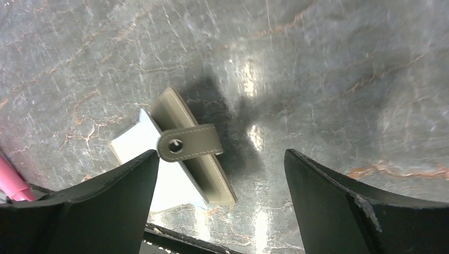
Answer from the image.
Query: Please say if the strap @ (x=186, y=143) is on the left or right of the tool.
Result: left
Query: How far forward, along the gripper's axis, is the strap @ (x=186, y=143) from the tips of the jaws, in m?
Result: roughly 0.007 metres
